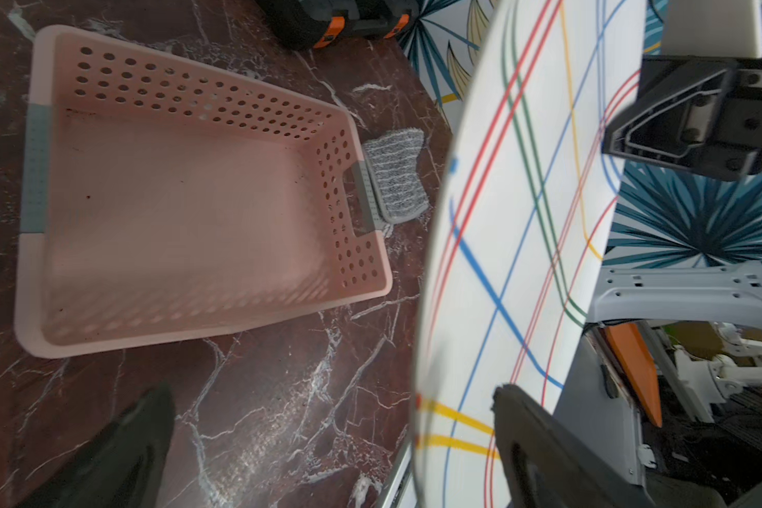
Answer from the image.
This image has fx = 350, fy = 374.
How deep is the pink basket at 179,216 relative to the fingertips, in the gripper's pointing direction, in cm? Something like 22.8 centimetres.
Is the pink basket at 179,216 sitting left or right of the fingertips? Hmm, left.
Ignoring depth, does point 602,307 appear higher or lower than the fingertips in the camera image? Point 602,307 is higher in the camera image.
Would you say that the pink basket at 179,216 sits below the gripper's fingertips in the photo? No.
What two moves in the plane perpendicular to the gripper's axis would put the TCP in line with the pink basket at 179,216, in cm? It's 14.5 centimetres left and 7.2 centimetres down.
